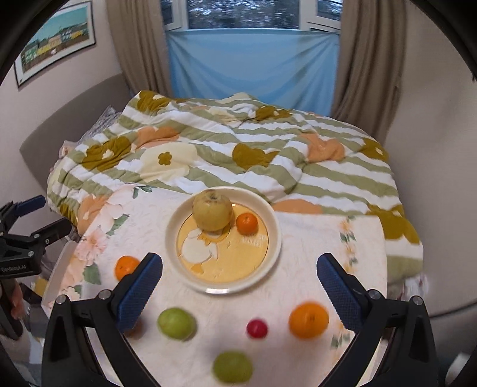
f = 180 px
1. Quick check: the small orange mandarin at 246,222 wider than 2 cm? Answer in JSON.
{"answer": true}
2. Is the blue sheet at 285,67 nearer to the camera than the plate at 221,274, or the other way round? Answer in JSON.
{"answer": "plate"}
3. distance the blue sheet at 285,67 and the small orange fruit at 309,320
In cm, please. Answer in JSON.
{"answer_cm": 145.7}
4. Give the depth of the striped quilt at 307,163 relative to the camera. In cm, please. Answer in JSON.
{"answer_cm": 73.8}
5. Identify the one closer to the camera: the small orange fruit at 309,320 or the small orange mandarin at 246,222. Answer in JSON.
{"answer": "small orange fruit"}
